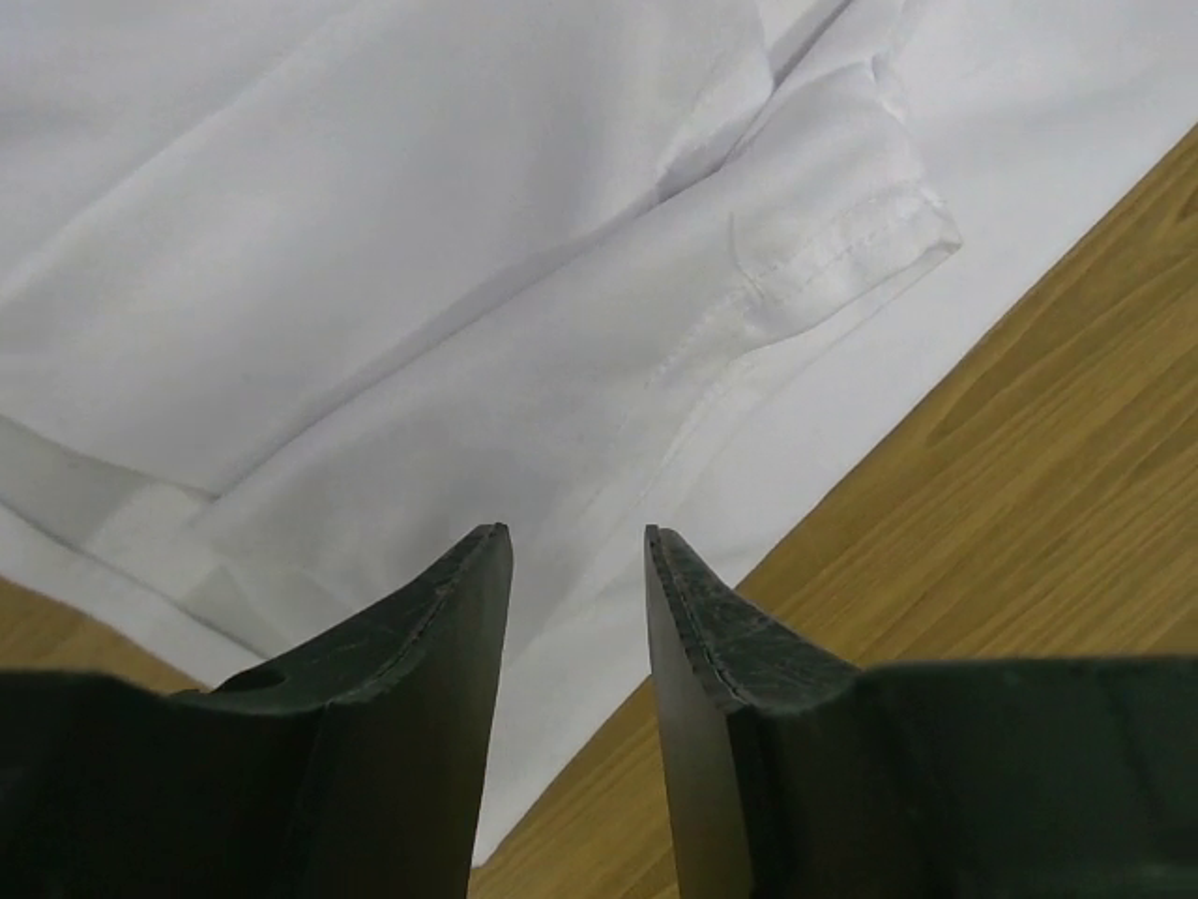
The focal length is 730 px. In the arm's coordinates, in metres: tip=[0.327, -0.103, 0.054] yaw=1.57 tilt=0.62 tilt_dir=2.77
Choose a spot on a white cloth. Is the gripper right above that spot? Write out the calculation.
White cloth: pixel (564, 373)
Spot straight below the gripper: (552, 494)
Offset right in the image ~ 0.003 m
Offset up in the image ~ 0.029 m
Image right, in the arm's axes = (cos(yaw), sin(yaw)) = (cos(1.57), sin(1.57)) = (0.001, 1.000)
Image up, in the arm's axes = (-sin(yaw), cos(yaw)) = (-1.000, 0.001)
Move = offset right * image right + offset up * image up = 0.003 * (0.001, 1.000) + 0.029 * (-1.000, 0.001) = (-0.029, 0.003) m
Target = tip + move = (0.327, -0.103) + (-0.029, 0.003) = (0.298, -0.100) m
Distance to move = sqrt((-0.029)**2 + 0.003**2) = 0.029 m
Lined up (within 0.02 m)? 0.029 >= 0.02, so no
